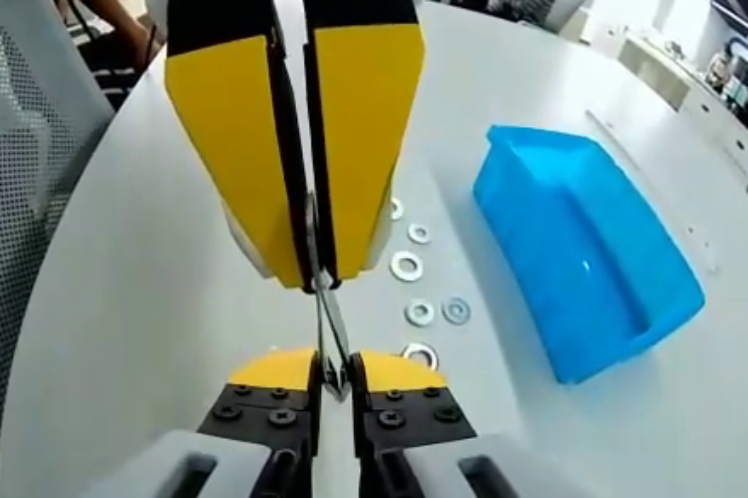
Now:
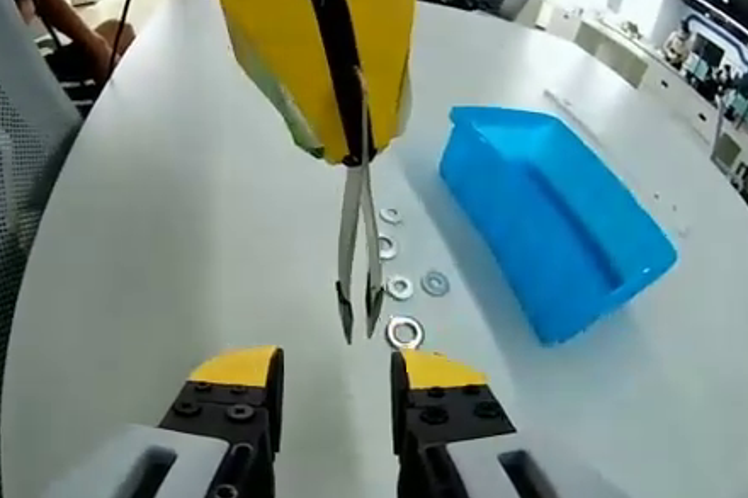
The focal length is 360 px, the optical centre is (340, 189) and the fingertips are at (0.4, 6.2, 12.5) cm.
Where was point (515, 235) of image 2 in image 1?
[543, 265]
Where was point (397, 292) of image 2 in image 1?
[416, 317]
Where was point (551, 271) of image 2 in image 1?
[576, 306]
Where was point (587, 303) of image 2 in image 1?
[609, 344]
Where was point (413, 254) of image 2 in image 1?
[438, 278]
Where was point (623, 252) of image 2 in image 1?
[650, 290]
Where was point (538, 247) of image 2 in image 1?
[565, 282]
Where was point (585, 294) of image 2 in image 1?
[608, 334]
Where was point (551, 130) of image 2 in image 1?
[589, 154]
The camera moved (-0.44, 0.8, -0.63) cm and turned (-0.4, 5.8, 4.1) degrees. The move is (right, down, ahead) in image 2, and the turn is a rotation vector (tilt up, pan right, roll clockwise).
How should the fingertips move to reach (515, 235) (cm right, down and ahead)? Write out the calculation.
Same point in image 1: (543, 265)
Lens distortion: too large to triangulate
Depth: about 18.7 cm
Right of the camera: about 10.0 cm
Down from the camera: about 2.6 cm
Offset = (right, down, depth) - fingertips = (10.0, 2.6, 18.7) - (0.4, 6.2, 12.5) = (9.6, -3.6, 6.2) cm
Would the fingertips close on that exact spot? no
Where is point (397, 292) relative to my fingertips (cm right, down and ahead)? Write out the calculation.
Same point in image 1: (416, 317)
Lens distortion: too large to triangulate
Depth: about 17.9 cm
Right of the camera: about 3.0 cm
Down from the camera: about 5.3 cm
Offset = (right, down, depth) - fingertips = (3.0, 5.3, 17.9) - (0.4, 6.2, 12.5) = (2.6, -0.9, 5.4) cm
Would the fingertips close on that exact spot? no
